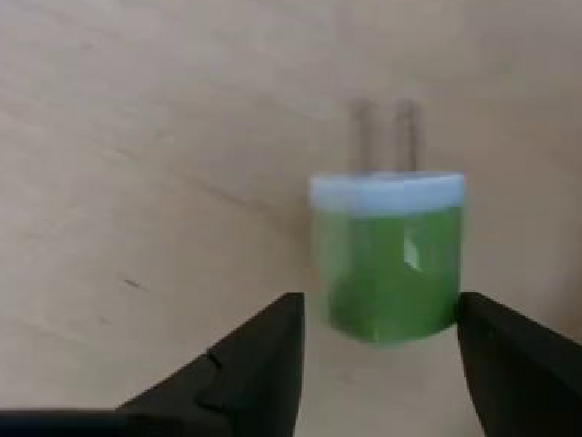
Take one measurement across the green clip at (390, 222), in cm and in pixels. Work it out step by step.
Actual size ≈ 3.3 cm
Edge pixels: (313, 222), (461, 222)
Size in pixels = 461 - 313 = 148 px
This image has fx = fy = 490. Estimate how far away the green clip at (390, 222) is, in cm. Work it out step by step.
Depth = focal length · actual size / size in pixels = 490 · 3.3 / 148 = 10.9 cm
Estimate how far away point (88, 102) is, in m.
0.113
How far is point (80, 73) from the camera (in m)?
0.111
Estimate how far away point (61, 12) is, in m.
0.109
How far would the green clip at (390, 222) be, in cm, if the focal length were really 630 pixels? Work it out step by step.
Depth = focal length · actual size / size in pixels = 630 · 3.3 / 148 = 14.0 cm
